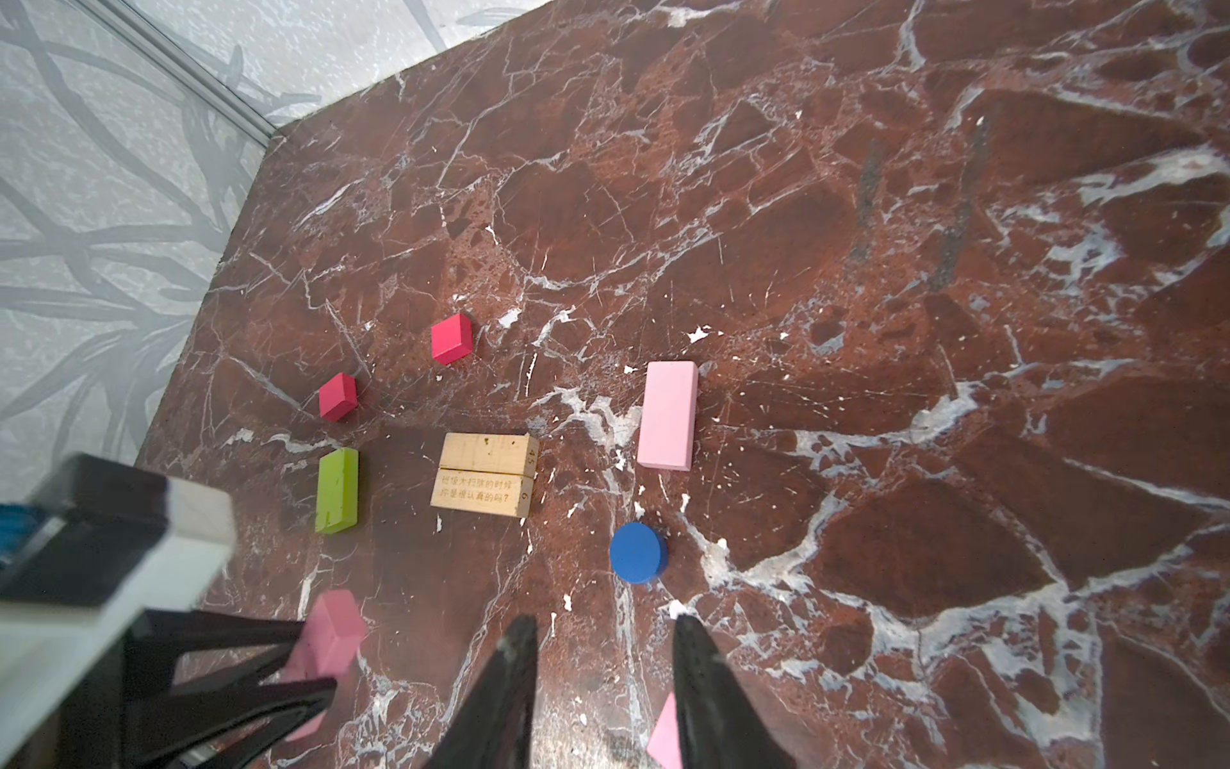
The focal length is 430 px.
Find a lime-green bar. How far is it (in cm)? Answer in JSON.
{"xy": [337, 491], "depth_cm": 35.3}
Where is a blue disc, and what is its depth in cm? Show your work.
Location: (639, 552)
Edges: (609, 553), (668, 553)
Size in pixels = 668 - 609 = 59 px
True size ≈ 3.3 cm
Distance = focal length * true size / size in pixels = 430 * 3.3 / 59 = 24.1 cm
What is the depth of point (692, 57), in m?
0.362
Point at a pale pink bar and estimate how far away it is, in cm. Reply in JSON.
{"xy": [667, 414], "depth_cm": 25.8}
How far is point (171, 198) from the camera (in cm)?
64.4
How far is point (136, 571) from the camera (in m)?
0.134
